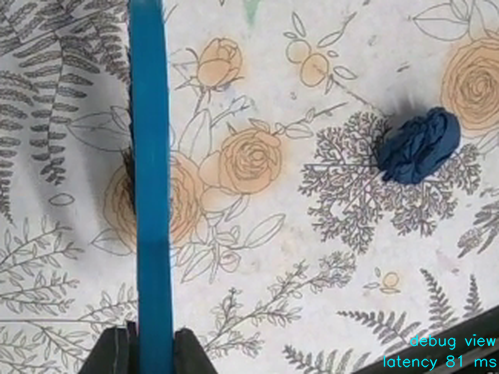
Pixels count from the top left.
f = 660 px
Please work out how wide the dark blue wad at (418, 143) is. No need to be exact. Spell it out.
thirty-four millimetres
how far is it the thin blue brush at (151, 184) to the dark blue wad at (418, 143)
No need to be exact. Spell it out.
one hundred fifty-three millimetres
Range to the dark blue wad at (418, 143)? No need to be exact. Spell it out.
two hundred fifty-nine millimetres
